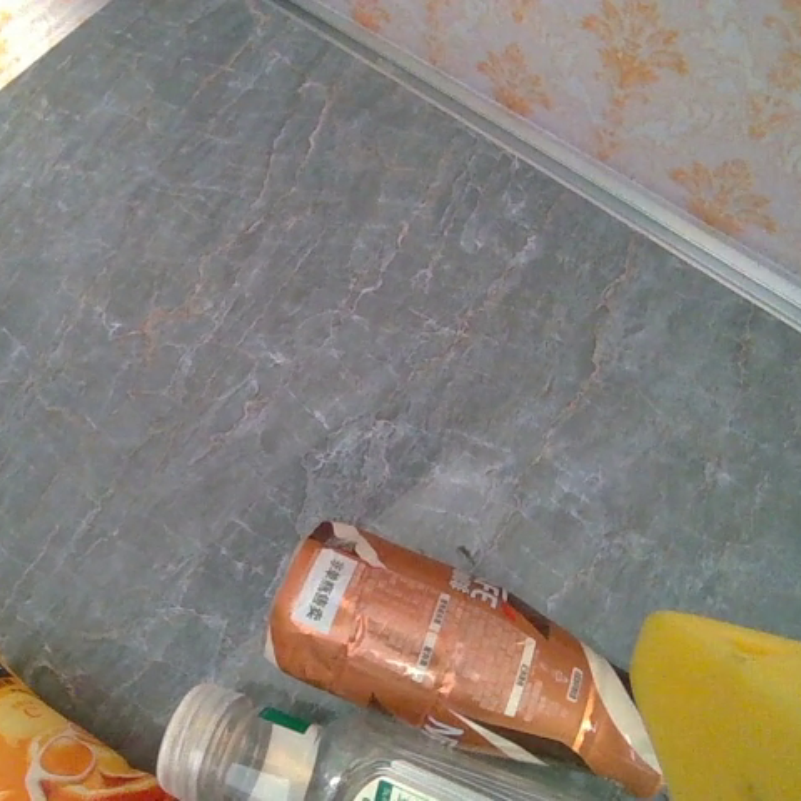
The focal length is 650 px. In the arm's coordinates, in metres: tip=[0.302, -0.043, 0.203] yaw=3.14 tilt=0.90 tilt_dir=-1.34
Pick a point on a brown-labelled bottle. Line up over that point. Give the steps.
Brown-labelled bottle: pixel (453, 651)
Where the gripper would land: (423, 661)
Offset right in the image: about 0.009 m
Offset up in the image: about 0.003 m
Image right, in the arm's axes = (cos(yaw), sin(yaw)) = (cos(3.14), sin(3.14)) = (-1.000, 0.002)
Image up, in the arm's axes = (-sin(yaw), cos(yaw)) = (-0.002, -1.000)
Move = offset right * image right + offset up * image up = 0.009 * (-1.000, 0.002) + 0.003 * (-0.002, -1.000) = (-0.009, -0.003) m
Goal = tip + move = (0.302, -0.043) + (-0.009, -0.003) = (0.293, -0.046) m
Distance to move = sqrt((-0.009)^2 + (-0.003)^2) = 0.009 m
Lined up to begin with (within 0.02 m)? 0.009 < 0.02, so yes
